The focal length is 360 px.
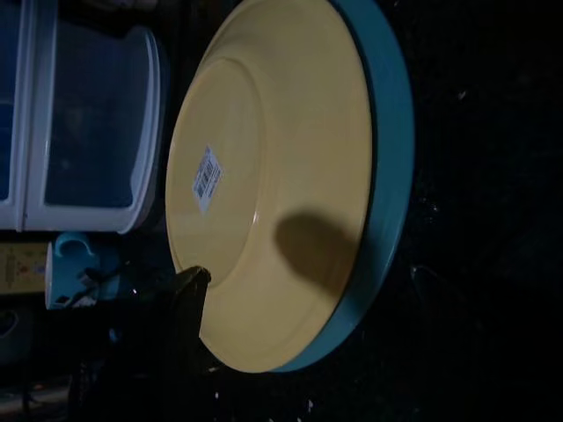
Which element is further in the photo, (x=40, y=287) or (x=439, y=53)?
(x=40, y=287)

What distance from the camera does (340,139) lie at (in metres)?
0.131

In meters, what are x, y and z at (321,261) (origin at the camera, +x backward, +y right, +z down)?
(-0.129, 0.014, 0.018)

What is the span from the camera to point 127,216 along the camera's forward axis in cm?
37.6

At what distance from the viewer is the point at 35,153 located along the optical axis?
0.964 ft

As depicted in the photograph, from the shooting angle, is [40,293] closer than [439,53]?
No

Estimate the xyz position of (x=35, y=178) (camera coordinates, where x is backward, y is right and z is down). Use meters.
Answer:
(-0.304, -0.210, -0.028)

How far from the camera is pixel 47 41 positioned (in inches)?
11.42

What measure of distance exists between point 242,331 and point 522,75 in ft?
0.507

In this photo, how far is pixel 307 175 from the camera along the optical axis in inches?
5.67

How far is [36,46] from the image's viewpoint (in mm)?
285

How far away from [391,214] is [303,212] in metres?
0.037

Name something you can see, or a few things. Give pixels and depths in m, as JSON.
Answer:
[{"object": "barcode sticker", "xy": [207, 178], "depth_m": 0.234}]

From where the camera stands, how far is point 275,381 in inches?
7.38

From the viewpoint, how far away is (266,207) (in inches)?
6.47

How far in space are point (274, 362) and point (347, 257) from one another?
2.76 inches

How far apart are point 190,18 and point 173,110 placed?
0.263 feet

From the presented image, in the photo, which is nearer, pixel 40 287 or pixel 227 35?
pixel 227 35
